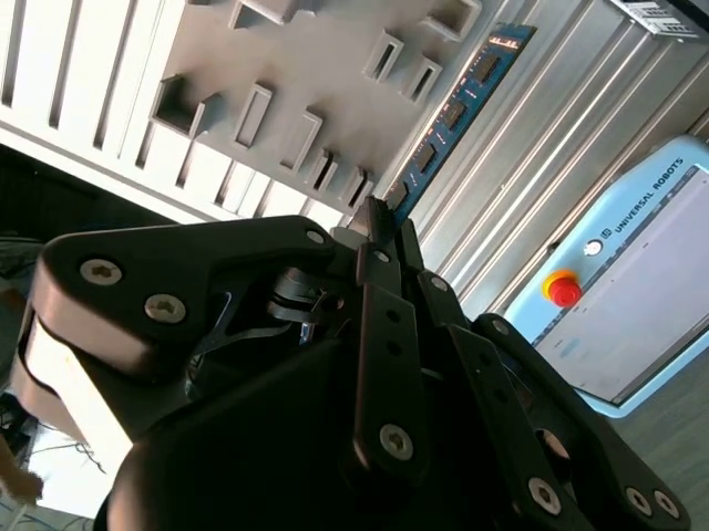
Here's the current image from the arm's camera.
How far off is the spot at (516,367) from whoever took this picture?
The spot at (516,367) sits about 4.5in away.
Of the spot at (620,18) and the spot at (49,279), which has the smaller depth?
I'd say the spot at (49,279).
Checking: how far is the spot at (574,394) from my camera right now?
The spot at (574,394) sits about 4.3in away.
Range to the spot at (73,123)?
I'd say 15.5in.
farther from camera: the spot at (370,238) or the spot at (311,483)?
Probably the spot at (370,238).
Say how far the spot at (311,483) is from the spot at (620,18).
Just about 17.1in.
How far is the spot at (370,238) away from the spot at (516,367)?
I get 2.3in.
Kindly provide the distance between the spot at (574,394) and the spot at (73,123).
Roughly 17.7in.
